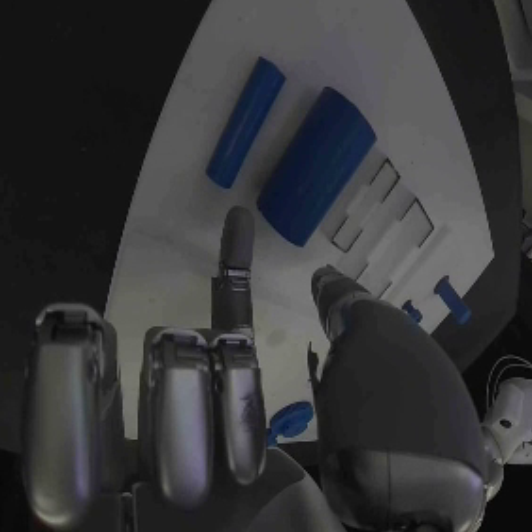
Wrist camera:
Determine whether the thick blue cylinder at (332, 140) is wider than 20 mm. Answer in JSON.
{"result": true}
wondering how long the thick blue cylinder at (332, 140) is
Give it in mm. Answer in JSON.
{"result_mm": 63}
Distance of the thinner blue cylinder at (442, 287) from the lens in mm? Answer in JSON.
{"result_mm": 231}
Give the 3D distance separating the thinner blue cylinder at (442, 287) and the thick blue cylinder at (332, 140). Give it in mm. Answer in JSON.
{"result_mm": 208}
